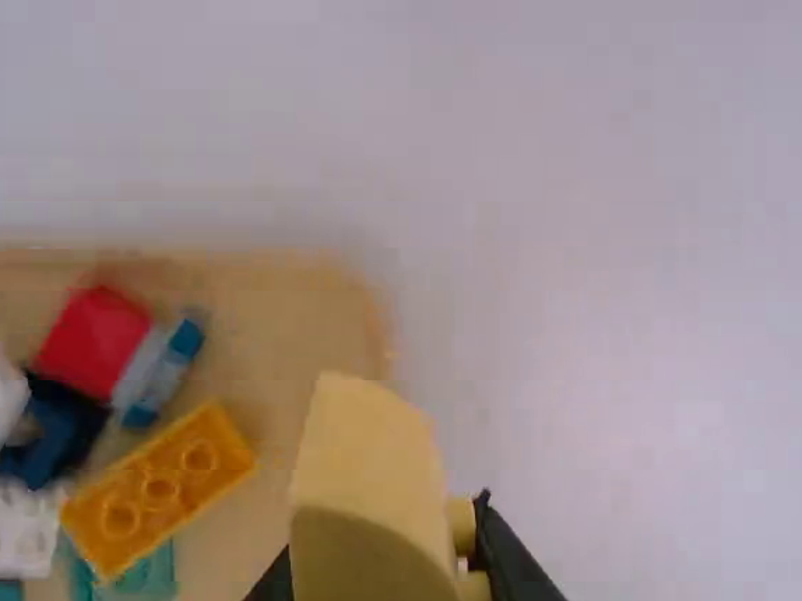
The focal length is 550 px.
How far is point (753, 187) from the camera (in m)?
0.19
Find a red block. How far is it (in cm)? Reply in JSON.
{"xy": [92, 340], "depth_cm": 19.4}
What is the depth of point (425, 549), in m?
0.07
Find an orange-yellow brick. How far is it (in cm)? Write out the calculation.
Position in the image: (157, 489)
Edges: (77, 548), (238, 429)
Size in the image = sqrt((238 - 77)^2 + (548 - 429)^2) = 200 px
Physical size ≈ 7.2 cm
Distance = focal length * physical size / size in the image = 550 * 7.2 / 200 = 19.8 cm
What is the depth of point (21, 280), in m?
0.22
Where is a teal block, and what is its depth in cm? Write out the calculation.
Position in the image: (127, 583)
Edges: (70, 583), (178, 583)
Size in the image = 178 - 70 = 108 px
Physical size ≈ 4.3 cm
Distance = focal length * physical size / size in the image = 550 * 4.3 / 108 = 21.9 cm
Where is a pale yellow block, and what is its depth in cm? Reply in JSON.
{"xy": [366, 531], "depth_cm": 6.3}
